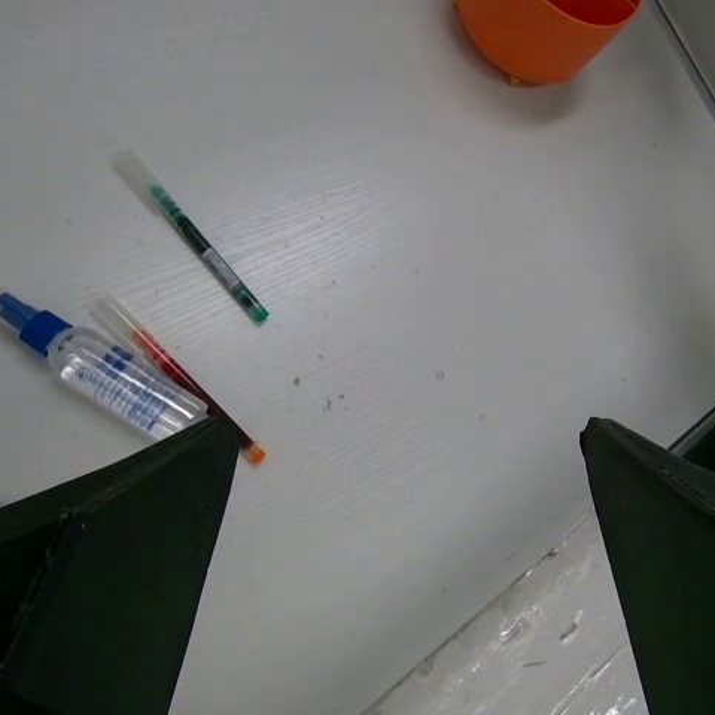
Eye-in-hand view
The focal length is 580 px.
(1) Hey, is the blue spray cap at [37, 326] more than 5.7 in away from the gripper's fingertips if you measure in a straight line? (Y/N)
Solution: Y
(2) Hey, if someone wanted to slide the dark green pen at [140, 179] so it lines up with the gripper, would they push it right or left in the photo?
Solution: Right
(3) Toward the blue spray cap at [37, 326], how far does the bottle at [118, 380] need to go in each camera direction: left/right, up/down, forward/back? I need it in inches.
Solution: 1.5 in left; 1.2 in up; 0.5 in back
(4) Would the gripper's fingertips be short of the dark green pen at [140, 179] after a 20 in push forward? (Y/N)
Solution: N
